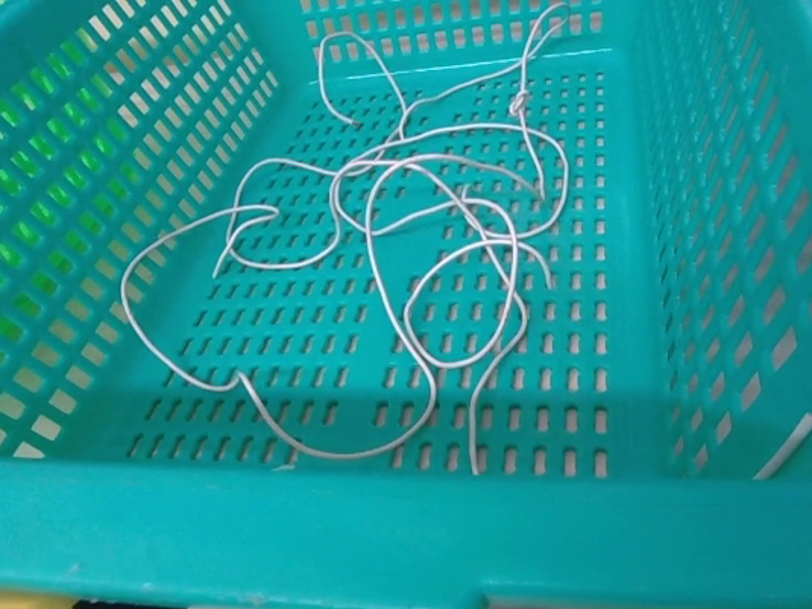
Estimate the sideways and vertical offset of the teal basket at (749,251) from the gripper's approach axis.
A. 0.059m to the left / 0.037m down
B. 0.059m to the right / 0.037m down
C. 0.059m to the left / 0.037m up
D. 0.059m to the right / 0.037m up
D
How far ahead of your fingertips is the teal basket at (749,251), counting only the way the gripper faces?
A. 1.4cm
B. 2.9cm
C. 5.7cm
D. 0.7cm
C
